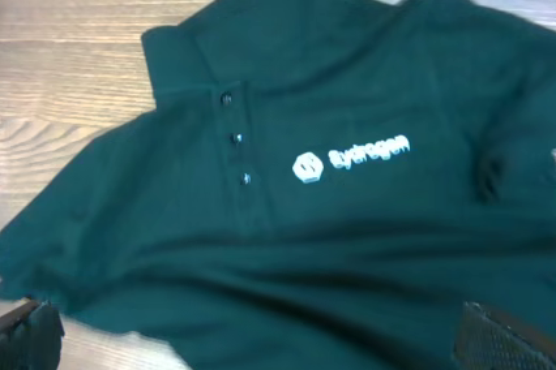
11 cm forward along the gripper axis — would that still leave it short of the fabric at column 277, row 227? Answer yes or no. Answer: yes
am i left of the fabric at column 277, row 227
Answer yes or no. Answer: yes
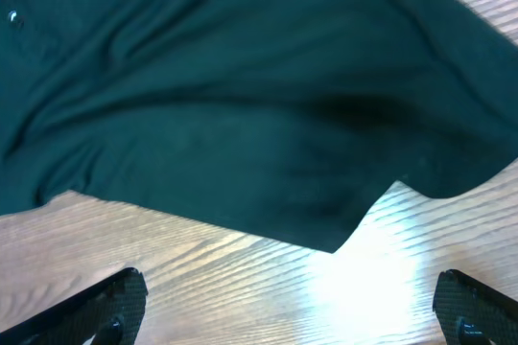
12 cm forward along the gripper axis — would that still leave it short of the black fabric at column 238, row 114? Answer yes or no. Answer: yes
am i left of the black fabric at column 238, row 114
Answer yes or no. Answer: no
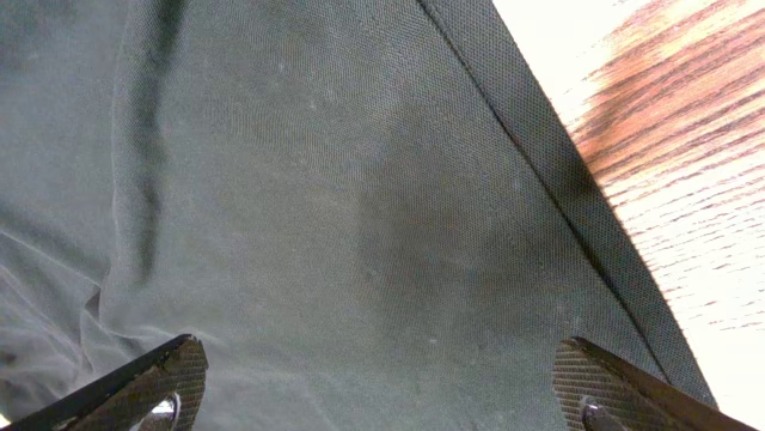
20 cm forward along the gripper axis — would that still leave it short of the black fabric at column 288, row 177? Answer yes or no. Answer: no
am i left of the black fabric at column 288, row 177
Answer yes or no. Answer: no
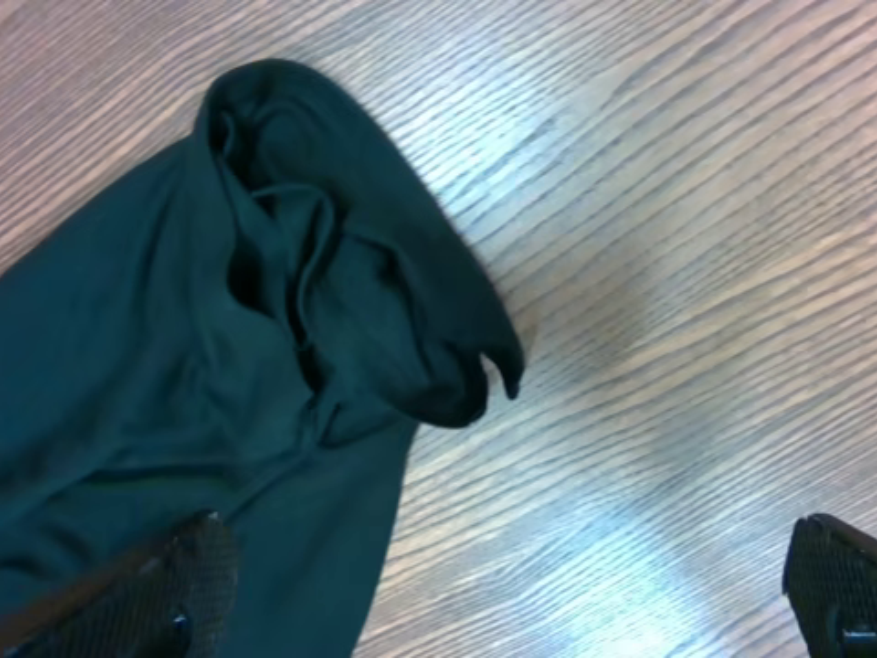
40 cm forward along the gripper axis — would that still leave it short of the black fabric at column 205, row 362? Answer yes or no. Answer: no
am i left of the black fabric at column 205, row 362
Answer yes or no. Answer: no
